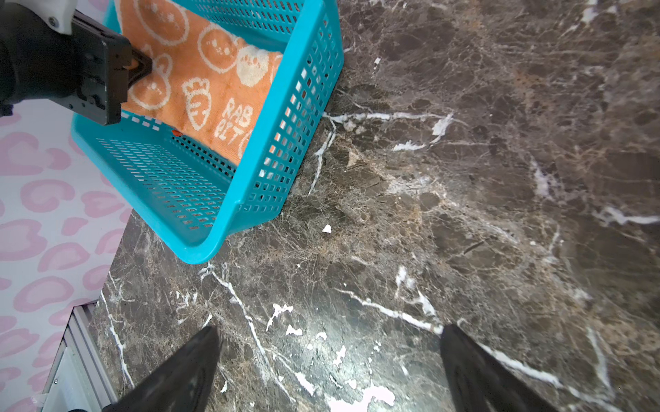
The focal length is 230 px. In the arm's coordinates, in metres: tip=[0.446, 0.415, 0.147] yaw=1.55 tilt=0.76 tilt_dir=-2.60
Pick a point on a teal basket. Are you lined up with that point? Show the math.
Teal basket: at (200, 199)
Going straight down, the gripper lands at: (391, 286)
Offset right in the picture ~ -0.198 m
Offset up in the picture ~ 0.084 m
Picture right, in the arm's axes = (cos(yaw), sin(yaw)) = (cos(1.55), sin(1.55)) = (0.021, 1.000)
Picture up, in the arm's axes = (-sin(yaw), cos(yaw)) = (-1.000, 0.021)
Move = offset right * picture right + offset up * picture up = -0.198 * (0.021, 1.000) + 0.084 * (-1.000, 0.021) = (-0.088, -0.196) m
New position = tip + move = (0.446, 0.415) + (-0.088, -0.196) = (0.358, 0.219) m
Length of the move = sqrt((-0.088)**2 + (-0.196)**2) = 0.215 m
Lined up (within 0.02 m)? 0.215 >= 0.02, so no
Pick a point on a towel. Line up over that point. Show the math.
Towel: at (205, 89)
Going straight down, the gripper lands at: (391, 286)
Offset right in the picture ~ -0.214 m
Offset up in the picture ~ 0.220 m
Picture right, in the arm's axes = (cos(yaw), sin(yaw)) = (cos(1.55), sin(1.55)) = (0.021, 1.000)
Picture up, in the arm's axes = (-sin(yaw), cos(yaw)) = (-1.000, 0.021)
Move = offset right * picture right + offset up * picture up = -0.214 * (0.021, 1.000) + 0.220 * (-1.000, 0.021) = (-0.224, -0.209) m
New position = tip + move = (0.446, 0.415) + (-0.224, -0.209) = (0.222, 0.206) m
Length of the move = sqrt((-0.224)**2 + (-0.209)**2) = 0.306 m
Already lined up (within 0.02 m)? 0.306 >= 0.02, so no
